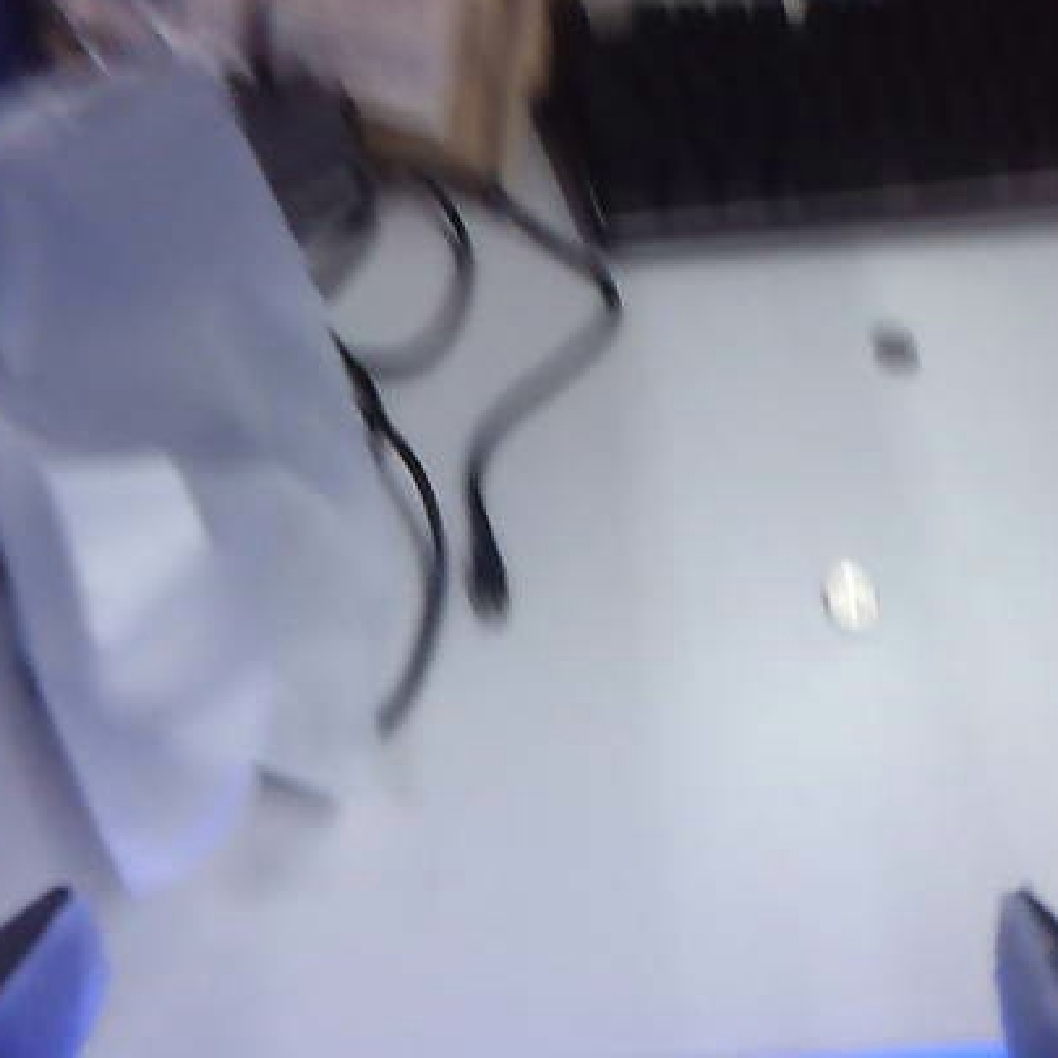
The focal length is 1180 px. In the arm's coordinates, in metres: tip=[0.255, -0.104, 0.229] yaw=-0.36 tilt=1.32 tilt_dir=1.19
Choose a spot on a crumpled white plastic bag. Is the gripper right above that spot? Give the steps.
Crumpled white plastic bag: at (163, 461)
Spot straight below the gripper: below the picture
Offset right in the picture ≈ -0.125 m
Offset up in the picture ≈ 0.208 m
Picture right, in the arm's axes = (cos(yaw), sin(yaw)) = (cos(-0.36), sin(-0.36)) = (0.936, -0.352)
Picture up, in the arm's axes = (-sin(yaw), cos(yaw)) = (0.352, 0.936)
Move = offset right × picture right + offset up × picture up = -0.125 × (0.936, -0.352) + 0.208 × (0.352, 0.936) = (-0.044, 0.239) m
Target = tip + move = (0.255, -0.104) + (-0.044, 0.239) = (0.211, 0.135) m
Length of the move = √((-0.044)² + 0.239²) = 0.243 m
Lined up (within 0.02 m)? 0.243 ≥ 0.02, so no
